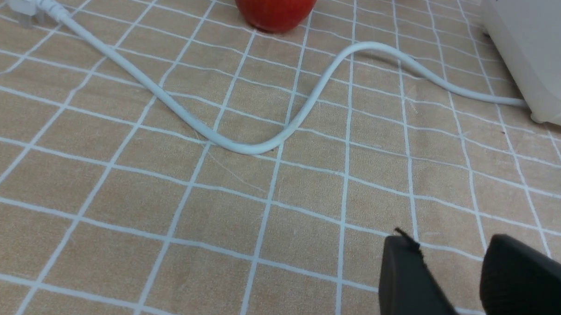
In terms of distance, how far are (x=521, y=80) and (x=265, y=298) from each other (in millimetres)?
333

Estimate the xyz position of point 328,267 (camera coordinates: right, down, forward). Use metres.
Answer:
(0.027, 0.062, 0.236)

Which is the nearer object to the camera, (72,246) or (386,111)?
(72,246)

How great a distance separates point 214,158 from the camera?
267 millimetres

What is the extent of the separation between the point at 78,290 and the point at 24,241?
36 mm

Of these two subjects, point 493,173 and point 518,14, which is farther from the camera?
point 518,14

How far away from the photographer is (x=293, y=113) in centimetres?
32.3

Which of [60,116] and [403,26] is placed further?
[403,26]

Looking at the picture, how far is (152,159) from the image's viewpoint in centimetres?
25.3

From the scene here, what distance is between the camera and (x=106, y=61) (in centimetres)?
30.1

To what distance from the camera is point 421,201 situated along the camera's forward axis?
295 mm

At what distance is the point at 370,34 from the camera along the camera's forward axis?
17.77 inches

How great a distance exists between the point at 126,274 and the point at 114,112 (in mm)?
114

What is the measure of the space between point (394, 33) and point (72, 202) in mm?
378

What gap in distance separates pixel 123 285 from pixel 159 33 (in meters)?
0.219

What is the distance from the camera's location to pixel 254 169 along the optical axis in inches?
10.66

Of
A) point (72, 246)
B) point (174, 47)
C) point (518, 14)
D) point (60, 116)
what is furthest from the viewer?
point (518, 14)

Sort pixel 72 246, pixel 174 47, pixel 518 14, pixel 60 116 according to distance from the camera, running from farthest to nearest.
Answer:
pixel 518 14 → pixel 174 47 → pixel 60 116 → pixel 72 246

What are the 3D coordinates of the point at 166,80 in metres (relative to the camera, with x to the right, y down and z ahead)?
(-0.082, -0.056, 0.307)

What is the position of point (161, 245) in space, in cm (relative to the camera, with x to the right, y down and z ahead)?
(-6.1, 4.5, 21.6)

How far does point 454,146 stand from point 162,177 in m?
0.243

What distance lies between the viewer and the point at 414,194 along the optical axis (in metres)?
0.299

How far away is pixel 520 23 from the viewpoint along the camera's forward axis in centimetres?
41.5
